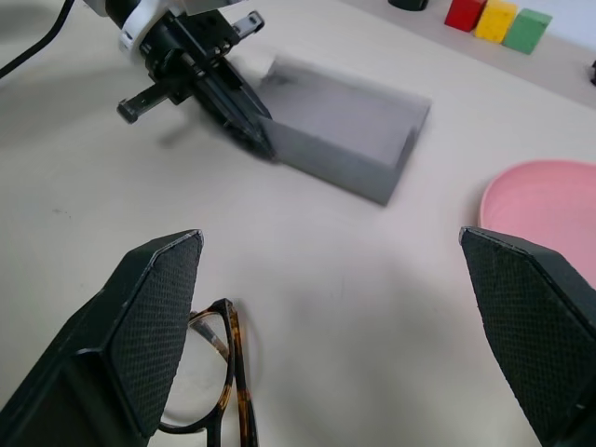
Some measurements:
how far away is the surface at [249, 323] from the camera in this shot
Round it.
0.19 m

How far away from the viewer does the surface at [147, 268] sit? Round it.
0.07 m

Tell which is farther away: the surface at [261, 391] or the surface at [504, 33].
the surface at [504, 33]

